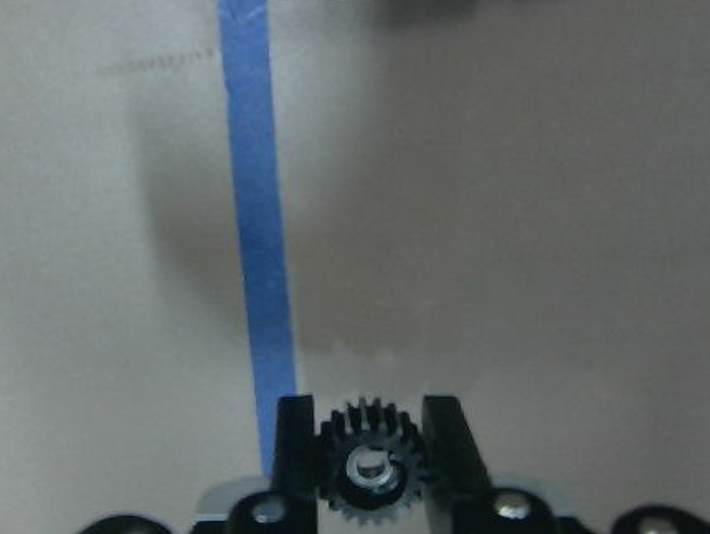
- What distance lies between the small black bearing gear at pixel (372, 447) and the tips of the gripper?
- About 0.4in.
